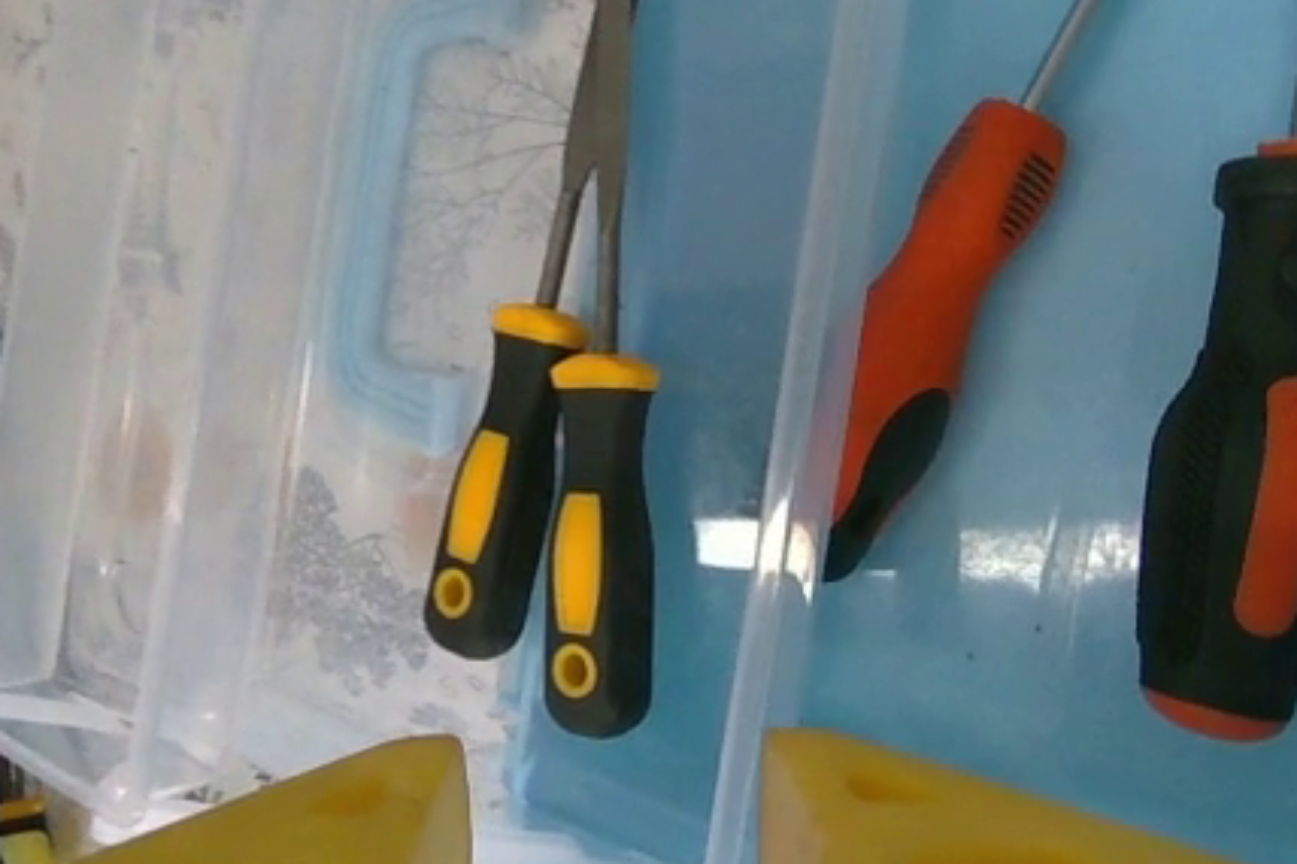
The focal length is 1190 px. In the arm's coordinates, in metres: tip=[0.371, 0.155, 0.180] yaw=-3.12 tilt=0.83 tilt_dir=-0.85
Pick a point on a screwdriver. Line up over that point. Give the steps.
Screwdriver: at (992, 180)
Spot straight below the gripper: (1102, 632)
Offset right in the image ≈ -0.008 m
Offset up in the image ≈ 0.085 m
Image right, in the arm's axes = (cos(yaw), sin(yaw)) = (cos(-3.12), sin(-3.12)) = (-1.000, -0.022)
Image up, in the arm's axes = (-sin(yaw), cos(yaw)) = (0.022, -1.000)
Move = offset right × image right + offset up × image up = -0.008 × (-1.000, -0.022) + 0.085 × (0.022, -1.000) = (0.010, -0.085) m
Target = tip + move = (0.371, 0.155) + (0.010, -0.085) = (0.381, 0.070) m
Distance to move = √(0.010² + (-0.085)²) = 0.086 m
Lined up to begin with (within 0.02 m)? 0.086 ≥ 0.02, so no
